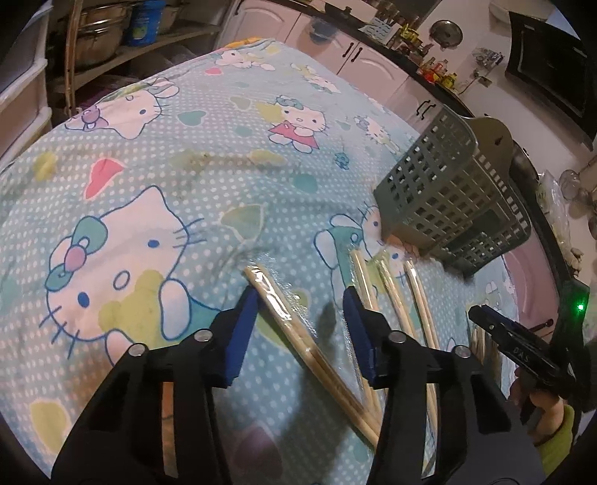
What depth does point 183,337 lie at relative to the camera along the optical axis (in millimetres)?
88

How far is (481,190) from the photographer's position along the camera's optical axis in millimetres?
141

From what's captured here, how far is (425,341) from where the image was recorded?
6.14 inches

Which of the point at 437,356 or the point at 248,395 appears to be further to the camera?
the point at 248,395

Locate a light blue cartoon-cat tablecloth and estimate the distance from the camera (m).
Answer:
(187,180), 0.130 m

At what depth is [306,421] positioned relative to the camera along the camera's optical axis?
0.298 feet

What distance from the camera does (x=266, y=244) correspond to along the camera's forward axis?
0.135 m

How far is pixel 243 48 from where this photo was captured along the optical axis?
307 mm

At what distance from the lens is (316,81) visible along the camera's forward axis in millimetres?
353

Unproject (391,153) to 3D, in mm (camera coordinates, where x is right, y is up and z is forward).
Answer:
(141, 128, 312)

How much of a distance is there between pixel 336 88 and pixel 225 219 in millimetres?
401

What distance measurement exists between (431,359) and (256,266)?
0.096m

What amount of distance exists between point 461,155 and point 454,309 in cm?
16.0

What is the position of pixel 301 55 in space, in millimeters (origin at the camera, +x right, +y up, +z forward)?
(8, 423, 409)

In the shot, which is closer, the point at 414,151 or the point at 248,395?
the point at 248,395

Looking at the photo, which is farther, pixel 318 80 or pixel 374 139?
pixel 318 80

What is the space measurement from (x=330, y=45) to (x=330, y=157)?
1.393 metres

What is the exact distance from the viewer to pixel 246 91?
22.4 centimetres
